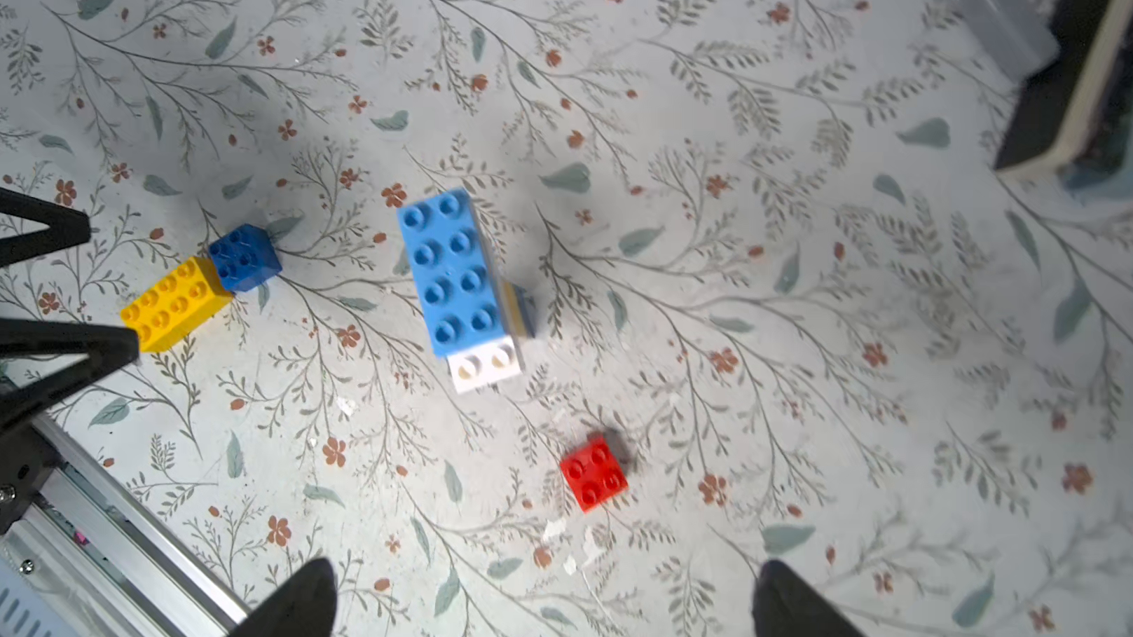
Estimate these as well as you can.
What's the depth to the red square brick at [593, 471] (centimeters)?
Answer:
28.6
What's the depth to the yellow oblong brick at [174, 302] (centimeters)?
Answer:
31.5
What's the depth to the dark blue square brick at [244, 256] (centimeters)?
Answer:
31.4
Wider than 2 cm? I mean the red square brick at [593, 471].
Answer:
Yes
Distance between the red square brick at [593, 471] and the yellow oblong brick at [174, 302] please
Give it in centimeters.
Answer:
29.5
